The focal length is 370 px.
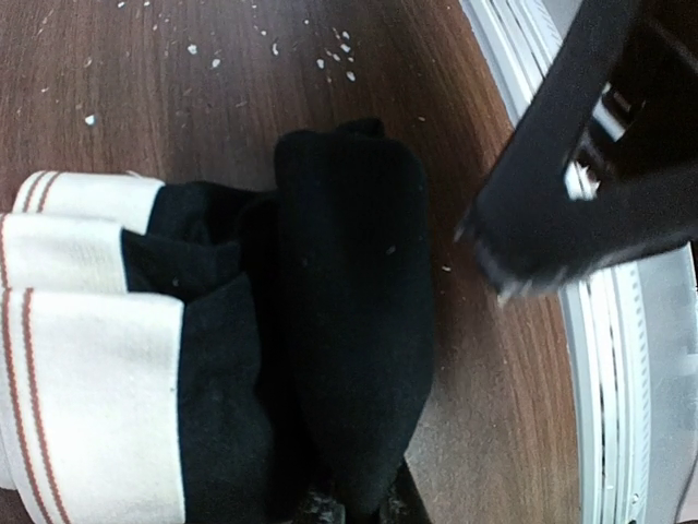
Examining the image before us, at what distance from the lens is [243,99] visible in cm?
10.6

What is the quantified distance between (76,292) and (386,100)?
127 mm

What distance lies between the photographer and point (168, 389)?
0.067m

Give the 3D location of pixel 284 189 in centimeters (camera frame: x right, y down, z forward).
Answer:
(-1.4, -1.6, 6.8)

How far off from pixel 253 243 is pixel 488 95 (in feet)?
0.530

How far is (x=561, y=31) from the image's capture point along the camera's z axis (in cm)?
28.5

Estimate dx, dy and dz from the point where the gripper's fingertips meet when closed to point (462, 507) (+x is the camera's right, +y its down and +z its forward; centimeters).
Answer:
(4.3, 4.5, 3.5)

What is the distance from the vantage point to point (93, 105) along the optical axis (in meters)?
0.081

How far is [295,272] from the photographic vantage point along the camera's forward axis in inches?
2.63

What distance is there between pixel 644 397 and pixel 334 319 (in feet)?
1.131

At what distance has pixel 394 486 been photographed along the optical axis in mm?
71

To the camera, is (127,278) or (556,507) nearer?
(127,278)

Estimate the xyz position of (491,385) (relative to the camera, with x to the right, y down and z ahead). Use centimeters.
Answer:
(5.6, 4.8, 14.4)

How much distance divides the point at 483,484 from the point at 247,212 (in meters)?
0.143

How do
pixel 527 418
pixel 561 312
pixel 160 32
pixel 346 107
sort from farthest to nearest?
pixel 561 312 → pixel 527 418 → pixel 346 107 → pixel 160 32

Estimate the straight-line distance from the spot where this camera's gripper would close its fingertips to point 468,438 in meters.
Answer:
0.061

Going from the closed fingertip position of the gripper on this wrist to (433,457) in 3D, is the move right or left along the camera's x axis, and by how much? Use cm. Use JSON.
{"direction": "right", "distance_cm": 2.7}

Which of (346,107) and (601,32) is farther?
(346,107)

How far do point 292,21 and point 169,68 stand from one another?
0.181 ft

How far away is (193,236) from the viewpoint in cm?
8.3

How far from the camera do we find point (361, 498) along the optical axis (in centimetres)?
6.4

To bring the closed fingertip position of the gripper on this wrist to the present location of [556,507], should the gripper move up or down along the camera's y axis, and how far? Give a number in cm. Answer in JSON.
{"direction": "down", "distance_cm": 8.5}

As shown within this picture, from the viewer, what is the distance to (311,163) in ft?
0.221

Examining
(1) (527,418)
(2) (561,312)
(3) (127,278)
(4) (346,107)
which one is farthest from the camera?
(2) (561,312)

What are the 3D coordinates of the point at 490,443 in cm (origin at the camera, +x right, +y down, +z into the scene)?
(5.7, 7.3, 14.0)

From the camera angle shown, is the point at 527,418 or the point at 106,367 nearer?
the point at 106,367
